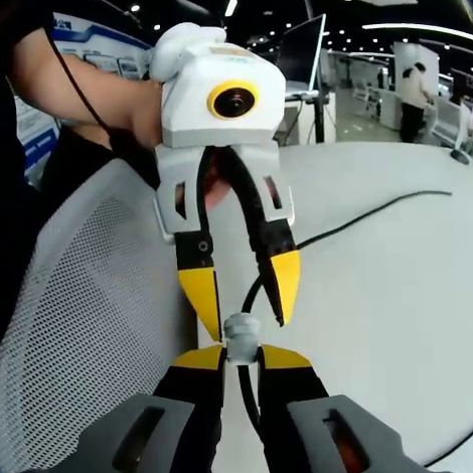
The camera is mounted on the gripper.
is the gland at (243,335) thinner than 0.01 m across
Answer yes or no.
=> No.
